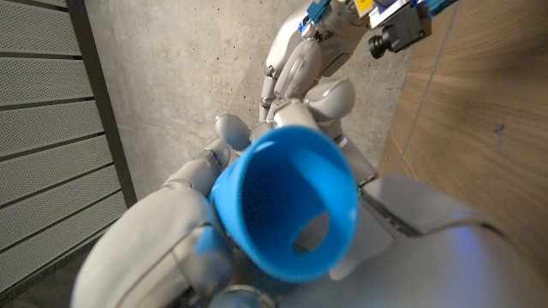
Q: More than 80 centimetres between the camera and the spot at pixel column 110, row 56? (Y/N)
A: Y
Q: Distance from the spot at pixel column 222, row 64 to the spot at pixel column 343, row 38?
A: Roughly 74.9 centimetres
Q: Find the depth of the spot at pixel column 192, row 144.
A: Roughly 106.0 centimetres
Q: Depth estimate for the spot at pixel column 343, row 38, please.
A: Roughly 19.7 centimetres
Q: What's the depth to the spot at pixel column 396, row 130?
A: Roughly 59.6 centimetres
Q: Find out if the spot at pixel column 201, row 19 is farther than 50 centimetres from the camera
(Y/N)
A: Y
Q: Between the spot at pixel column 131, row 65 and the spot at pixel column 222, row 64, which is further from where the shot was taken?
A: The spot at pixel column 131, row 65
